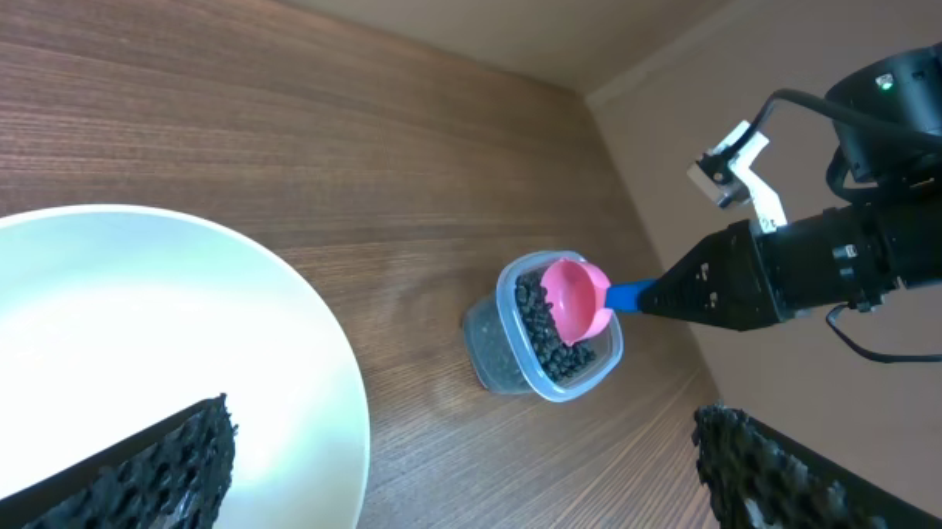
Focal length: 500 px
Centring the white bowl at (147, 314) horizontally in the photo means moving it to the right.
The move from the pink plastic scoop at (585, 299) to the blue handle at (622, 294) in camera left/right, up/down and forward/back is 0.025m to the right, 0.006m up and 0.028m back.
depth from camera, the white bowl at (147, 314) vs the pink plastic scoop at (585, 299): closer
